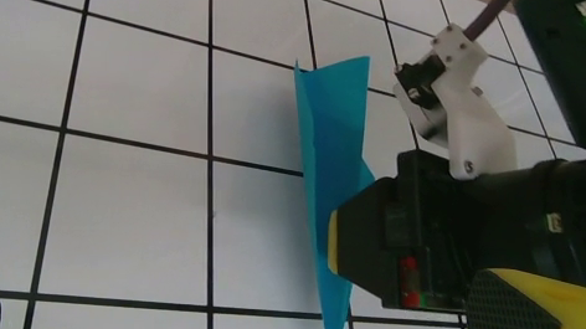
Before grasping the cyan-blue paper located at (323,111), does the gripper need to go left? (yes/no)
Answer:
No.
What distance along the pointing axis separates the jaws from the cyan-blue paper? I need it in inches. Digits only.
Answer:
9
